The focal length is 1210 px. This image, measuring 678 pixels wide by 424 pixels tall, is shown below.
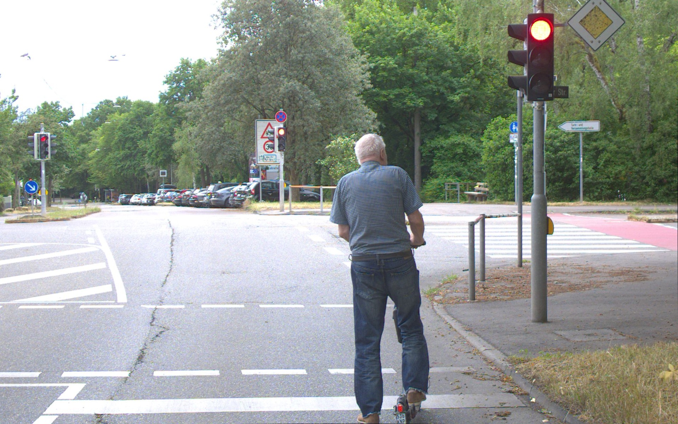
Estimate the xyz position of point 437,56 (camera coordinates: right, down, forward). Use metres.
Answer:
(5.06, -7.53, 60.81)

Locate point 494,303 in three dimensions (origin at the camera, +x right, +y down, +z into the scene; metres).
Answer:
(1.91, 1.15, 14.61)

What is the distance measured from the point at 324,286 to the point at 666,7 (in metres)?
28.4

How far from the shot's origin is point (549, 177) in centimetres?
4480

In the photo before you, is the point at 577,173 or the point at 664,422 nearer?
the point at 664,422

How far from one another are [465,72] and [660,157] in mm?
20071

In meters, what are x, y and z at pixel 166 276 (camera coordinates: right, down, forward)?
(-2.52, 1.01, 17.91)

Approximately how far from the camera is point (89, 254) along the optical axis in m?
21.9

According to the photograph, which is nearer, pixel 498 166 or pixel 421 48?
pixel 498 166

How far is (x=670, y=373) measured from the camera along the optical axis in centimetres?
769

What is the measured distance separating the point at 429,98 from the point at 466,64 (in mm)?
2837

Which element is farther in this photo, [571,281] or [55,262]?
[55,262]

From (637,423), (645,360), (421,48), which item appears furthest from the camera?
(421,48)

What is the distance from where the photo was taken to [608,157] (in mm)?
44119

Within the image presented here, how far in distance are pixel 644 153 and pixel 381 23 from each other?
2160cm

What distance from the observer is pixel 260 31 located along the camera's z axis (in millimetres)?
52197

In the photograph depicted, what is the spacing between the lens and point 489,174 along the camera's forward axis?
197 ft

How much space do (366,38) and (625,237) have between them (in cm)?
3699

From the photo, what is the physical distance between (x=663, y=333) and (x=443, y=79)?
50.3 m

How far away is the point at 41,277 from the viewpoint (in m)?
17.9

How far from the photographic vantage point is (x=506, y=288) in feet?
53.7

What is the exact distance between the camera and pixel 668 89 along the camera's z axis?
41947mm

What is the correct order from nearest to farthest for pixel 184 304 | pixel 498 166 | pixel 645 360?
1. pixel 645 360
2. pixel 184 304
3. pixel 498 166
